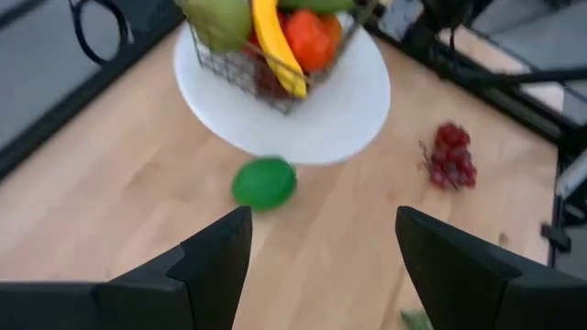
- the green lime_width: 8.0 cm
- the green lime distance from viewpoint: 36.0 cm
